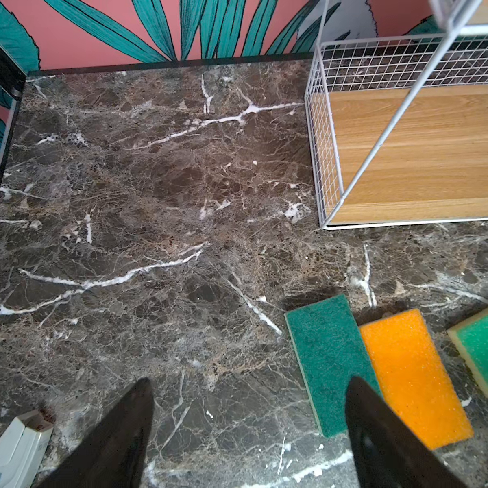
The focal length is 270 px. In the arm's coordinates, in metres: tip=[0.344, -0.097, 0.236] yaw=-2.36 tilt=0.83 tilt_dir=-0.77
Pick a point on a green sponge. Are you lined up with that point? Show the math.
Green sponge: pixel (329, 346)
Spot straight below the gripper: (247, 362)
Offset right in the image ~ 0.086 m
Offset up in the image ~ 0.014 m
Image right, in the arm's axes = (cos(yaw), sin(yaw)) = (cos(-2.36), sin(-2.36)) = (-0.710, -0.704)
Image up, in the arm's axes = (-sin(yaw), cos(yaw)) = (0.704, -0.710)
Move = offset right * image right + offset up * image up = 0.086 * (-0.710, -0.704) + 0.014 * (0.704, -0.710) = (-0.051, -0.070) m
New position = tip + move = (0.344, -0.097) + (-0.051, -0.070) = (0.293, -0.167) m
Length of the move = sqrt((-0.051)**2 + (-0.070)**2) = 0.087 m
Lined up (within 0.02 m)? 0.087 >= 0.02, so no
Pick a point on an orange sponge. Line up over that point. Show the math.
Orange sponge: pixel (413, 378)
Spot straight below the gripper: (247, 362)
Offset right in the image ~ 0.168 m
Offset up in the image ~ -0.015 m
Image right, in the arm's axes = (cos(yaw), sin(yaw)) = (cos(-2.36), sin(-2.36)) = (-0.710, -0.704)
Image up, in the arm's axes = (-sin(yaw), cos(yaw)) = (0.704, -0.710)
Move = offset right * image right + offset up * image up = 0.168 * (-0.710, -0.704) + (-0.015) * (0.704, -0.710) = (-0.130, -0.108) m
New position = tip + move = (0.344, -0.097) + (-0.130, -0.108) = (0.214, -0.205) m
Length of the move = sqrt((-0.130)**2 + (-0.108)**2) = 0.169 m
Lined up to begin with (within 0.02 m)? 0.169 >= 0.02, so no
